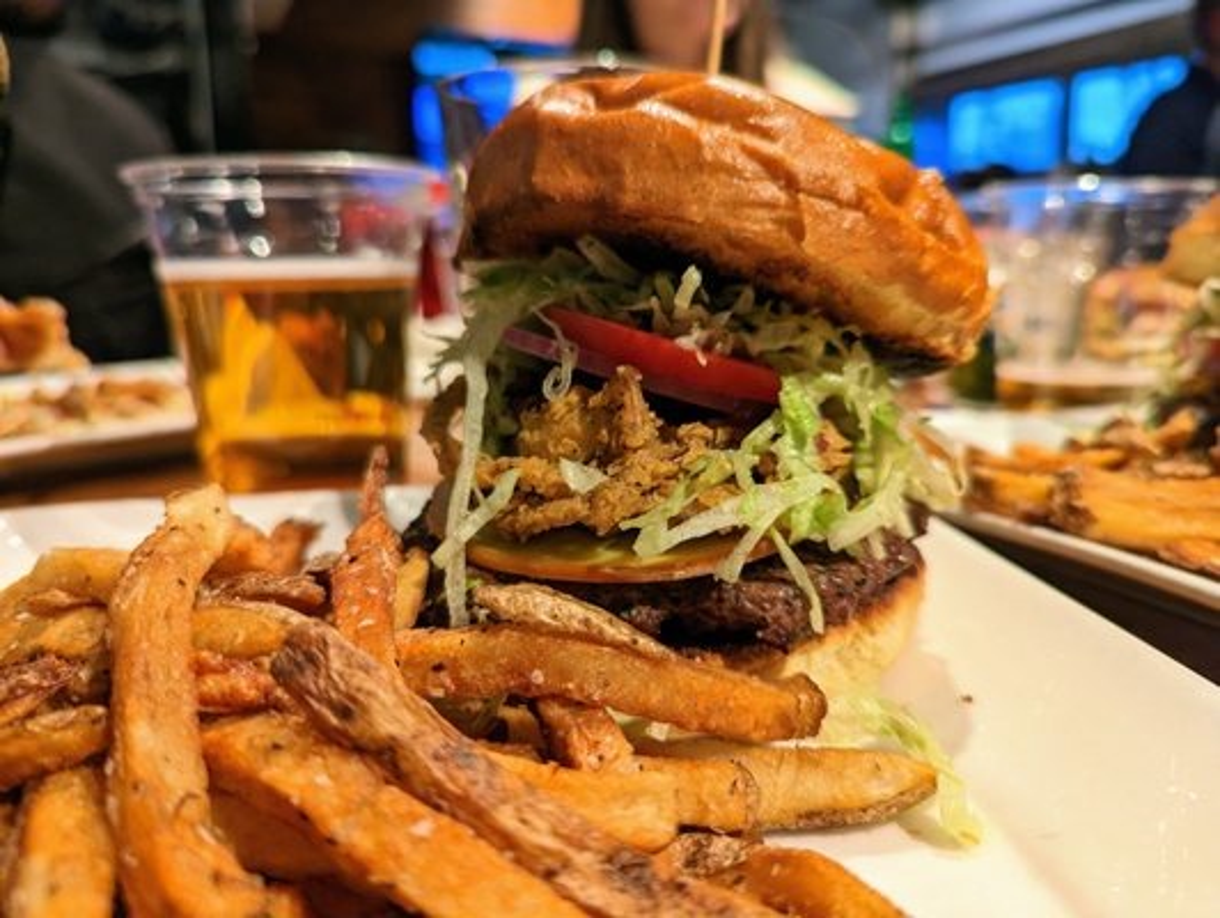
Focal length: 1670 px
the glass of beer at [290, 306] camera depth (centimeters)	49.0
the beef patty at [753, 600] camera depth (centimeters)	34.9
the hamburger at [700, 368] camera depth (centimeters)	36.6
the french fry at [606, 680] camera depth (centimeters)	30.7
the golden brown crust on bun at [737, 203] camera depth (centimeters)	35.3
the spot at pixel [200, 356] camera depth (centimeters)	49.4
